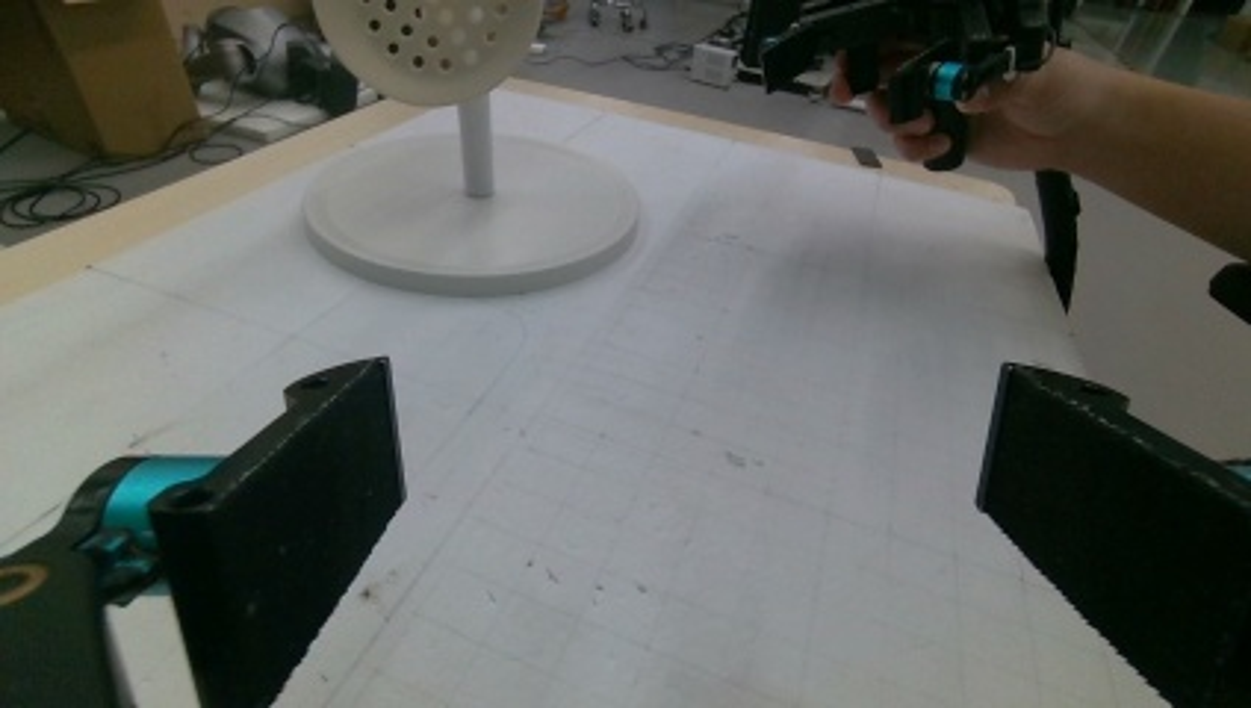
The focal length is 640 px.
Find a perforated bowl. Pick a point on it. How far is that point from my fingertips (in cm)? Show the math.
Where the fingertips would meet: at (680, 396), depth ≈ 11.4 cm
Perforated bowl: at (432, 51), depth ≈ 32.2 cm
Ahead = object depth - fingertip depth = 32.2 - 11.4 = 20.8 cm
Right of the fingertips ≈ -10.7 cm
Down from the fingertips ≈ -16.0 cm
Distance = √(ahead² + right² + down²) = √(20.8² + (-10.7)² + (-16.0)²) = 28.3 cm
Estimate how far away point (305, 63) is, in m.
2.096
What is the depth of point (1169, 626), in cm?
6.9
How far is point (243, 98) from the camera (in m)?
2.122
